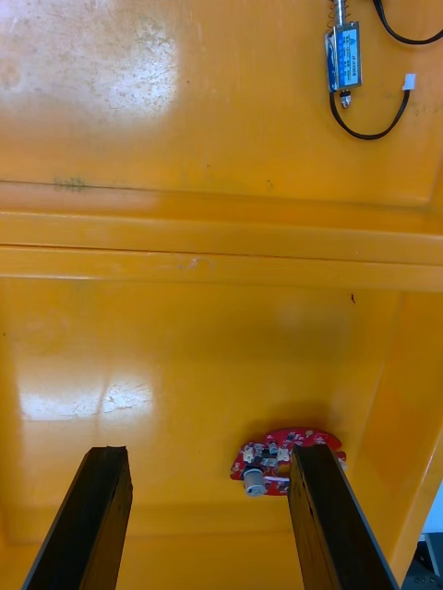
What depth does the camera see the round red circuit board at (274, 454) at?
0.285 m

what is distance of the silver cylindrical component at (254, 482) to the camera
0.285 m

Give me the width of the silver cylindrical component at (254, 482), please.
0.016 m

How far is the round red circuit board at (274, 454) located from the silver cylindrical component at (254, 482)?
0.028 m

